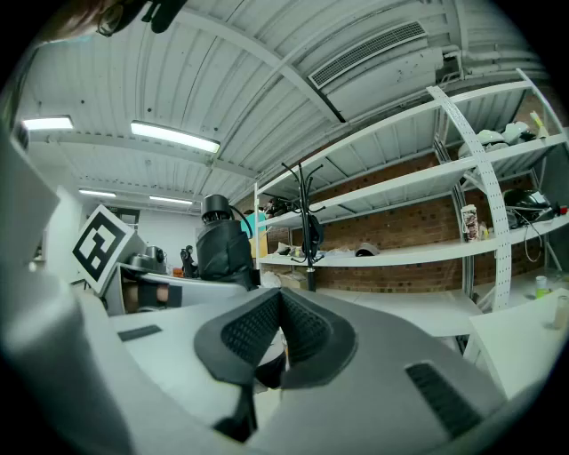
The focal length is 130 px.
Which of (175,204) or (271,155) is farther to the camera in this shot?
(175,204)

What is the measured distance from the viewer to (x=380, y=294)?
105.0 centimetres

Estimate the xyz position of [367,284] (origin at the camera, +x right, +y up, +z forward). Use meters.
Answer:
(0.868, -0.635, 1.200)

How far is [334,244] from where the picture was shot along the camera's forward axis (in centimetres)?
153.4

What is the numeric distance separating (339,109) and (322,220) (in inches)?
52.37

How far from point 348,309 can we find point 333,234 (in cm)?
158.8

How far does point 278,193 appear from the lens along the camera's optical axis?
174.9 centimetres

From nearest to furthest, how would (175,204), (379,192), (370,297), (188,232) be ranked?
(379,192), (370,297), (175,204), (188,232)

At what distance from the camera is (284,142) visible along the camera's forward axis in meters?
2.094

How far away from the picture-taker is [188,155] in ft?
6.187

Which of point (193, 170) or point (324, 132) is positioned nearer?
point (324, 132)

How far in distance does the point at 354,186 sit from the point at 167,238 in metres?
5.283

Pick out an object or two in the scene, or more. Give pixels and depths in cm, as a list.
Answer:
- coat rack (306,221): 86.4 cm
- umbrella (315,237): 89.8 cm

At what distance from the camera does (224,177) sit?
9.716 ft

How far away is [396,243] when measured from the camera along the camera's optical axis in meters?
1.051

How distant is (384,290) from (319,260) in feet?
2.782

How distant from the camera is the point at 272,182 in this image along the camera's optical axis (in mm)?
1445

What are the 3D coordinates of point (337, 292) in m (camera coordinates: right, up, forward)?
(0.578, -0.750, 1.313)
